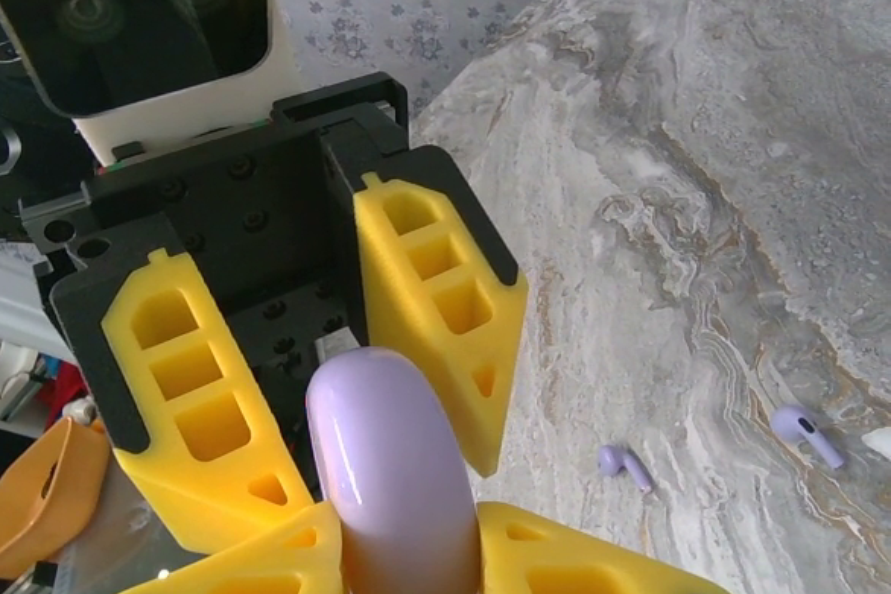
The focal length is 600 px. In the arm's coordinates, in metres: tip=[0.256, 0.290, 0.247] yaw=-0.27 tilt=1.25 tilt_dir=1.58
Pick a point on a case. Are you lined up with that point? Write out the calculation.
Case: pixel (382, 477)
Where the gripper would land if lowered straight down: (413, 534)
Offset right in the picture ≈ 0.010 m (measured in the arm's xy plane; from this camera angle, the point appears left of the landing spot)
Offset up in the picture ≈ 0.001 m
Picture right, in the arm's axes = (cos(yaw), sin(yaw)) = (cos(-0.27), sin(-0.27)) = (0.964, -0.267)
Picture up, in the arm's axes = (-sin(yaw), cos(yaw)) = (0.267, 0.964)
Move = offset right × picture right + offset up × picture up = 0.010 × (0.964, -0.267) + 0.001 × (0.267, 0.964) = (0.010, -0.002) m
Goal = tip + move = (0.256, 0.290) + (0.010, -0.002) = (0.266, 0.288) m
Distance to move = √(0.010² + (-0.002)²) = 0.010 m
Lined up (within 0.02 m)? 0.010 < 0.02, so yes
